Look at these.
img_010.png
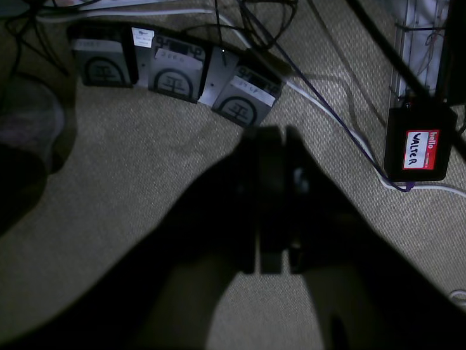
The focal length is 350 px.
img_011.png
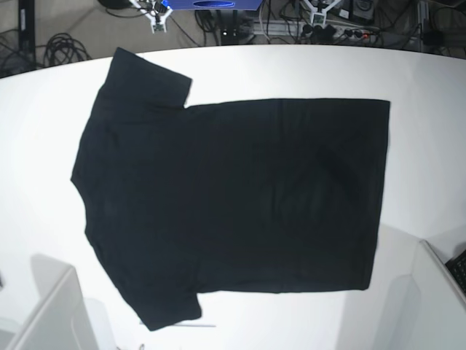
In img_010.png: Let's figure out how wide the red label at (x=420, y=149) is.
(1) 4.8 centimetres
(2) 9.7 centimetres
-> 1
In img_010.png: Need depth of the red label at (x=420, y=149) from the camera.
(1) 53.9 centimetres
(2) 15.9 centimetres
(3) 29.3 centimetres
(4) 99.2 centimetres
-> 1
